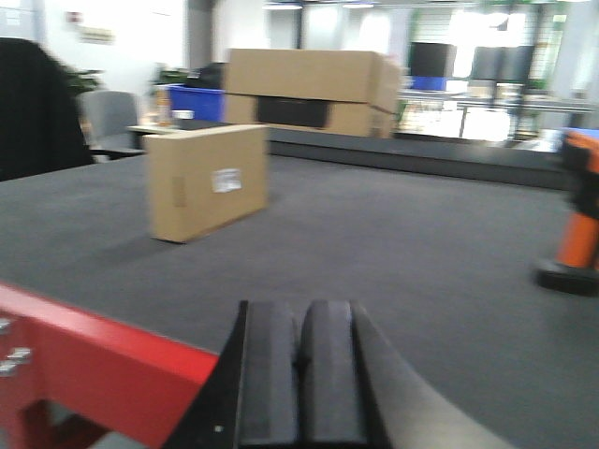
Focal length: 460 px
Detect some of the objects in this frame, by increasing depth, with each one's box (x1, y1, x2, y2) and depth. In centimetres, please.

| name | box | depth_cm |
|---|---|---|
| orange and black post | [537, 130, 599, 295] | 52.7 |
| large brown cardboard box | [143, 125, 268, 242] | 63.7 |
| large brown cardboard box | [225, 49, 401, 137] | 125.2 |

